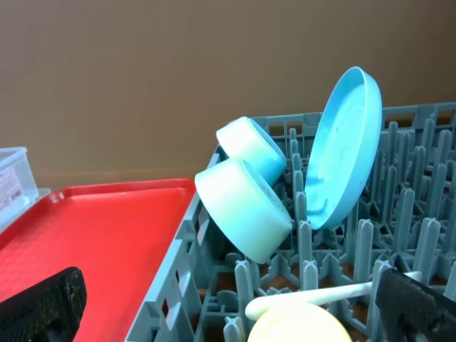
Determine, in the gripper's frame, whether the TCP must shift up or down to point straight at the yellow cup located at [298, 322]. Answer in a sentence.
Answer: To aim directly at the yellow cup located at [298, 322], the end effector must shift, in its own frame, down.
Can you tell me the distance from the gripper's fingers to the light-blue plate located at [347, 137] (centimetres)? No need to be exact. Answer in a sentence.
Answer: The gap between the jaw tips and the light-blue plate located at [347, 137] is about 32 cm.
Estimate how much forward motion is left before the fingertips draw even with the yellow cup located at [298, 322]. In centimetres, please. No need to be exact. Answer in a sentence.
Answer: In the pointing direction, the distance still to close between the jaws and the yellow cup located at [298, 322] is 5 cm.
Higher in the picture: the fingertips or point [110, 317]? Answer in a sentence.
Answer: In the picture, the fingertips appear higher than point [110, 317].
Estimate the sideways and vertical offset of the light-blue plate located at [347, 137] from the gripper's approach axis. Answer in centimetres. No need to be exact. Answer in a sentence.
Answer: The alignment correction needed for the light-blue plate located at [347, 137] in the gripper's frame is 14 cm right and 5 cm down.
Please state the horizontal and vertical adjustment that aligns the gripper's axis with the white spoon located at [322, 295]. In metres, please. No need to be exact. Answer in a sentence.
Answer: The sideways and vertical offset from the gripper's axis to the white spoon located at [322, 295] is 0.07 m right and 0.11 m down.
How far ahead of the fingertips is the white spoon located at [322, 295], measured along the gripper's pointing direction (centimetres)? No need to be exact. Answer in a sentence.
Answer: The fingertips would come level with the white spoon located at [322, 295] after a forward move of 10 cm.
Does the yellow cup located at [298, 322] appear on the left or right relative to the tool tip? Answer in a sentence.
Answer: In this image, the yellow cup located at [298, 322] sits on the gripper's right.
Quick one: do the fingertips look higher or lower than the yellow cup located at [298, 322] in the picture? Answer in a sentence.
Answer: The fingertips are higher in the picture.
